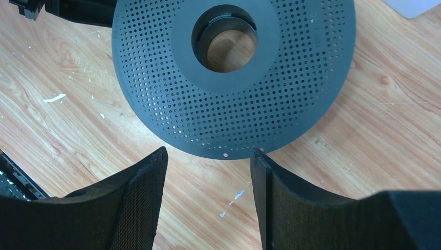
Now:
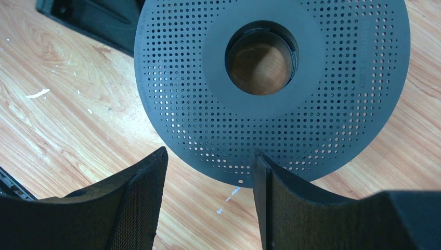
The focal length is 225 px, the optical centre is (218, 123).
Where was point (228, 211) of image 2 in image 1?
[231, 214]
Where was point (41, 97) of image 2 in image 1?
[58, 101]
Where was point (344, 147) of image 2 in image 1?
moved
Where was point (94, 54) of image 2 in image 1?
[108, 62]
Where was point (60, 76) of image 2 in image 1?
[75, 82]
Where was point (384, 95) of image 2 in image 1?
moved
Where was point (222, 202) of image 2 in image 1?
[225, 206]
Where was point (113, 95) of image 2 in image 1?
[124, 101]
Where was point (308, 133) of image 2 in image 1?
moved
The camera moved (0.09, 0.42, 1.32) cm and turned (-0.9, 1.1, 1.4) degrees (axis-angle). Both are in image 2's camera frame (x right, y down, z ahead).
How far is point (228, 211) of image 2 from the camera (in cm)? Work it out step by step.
Same point in image 1: (231, 214)
Lens distortion: small
Without the rotation = (231, 214) rotated by (0.9, -1.1, -1.4) degrees = (229, 210)
Parallax in x = 229 - 228 = 1 px, too small to triangulate
Estimated depth ≈ 24.9 cm
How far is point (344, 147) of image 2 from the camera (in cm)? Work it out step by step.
Same point in image 1: it moved, so can't triangulate
Estimated depth ≈ 16.2 cm
